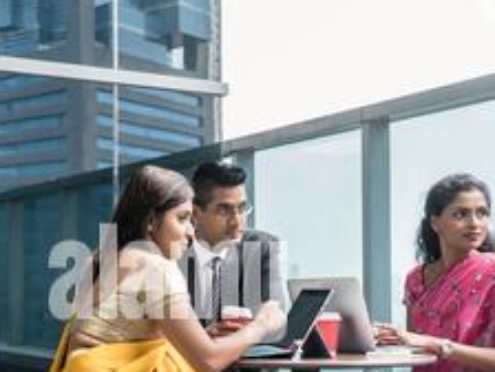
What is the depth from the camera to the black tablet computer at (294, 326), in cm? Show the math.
Edges: (330, 288), (267, 358)
Real size across the line of sight ≈ 22.2 cm
Apparent size = sqrt((330 - 267)^2 + (358 - 288)^2) = 94 px
Focal length ≈ 970 px
Distance = focal length * real size / apparent size = 970 * 22.2 / 94 = 229.1 cm
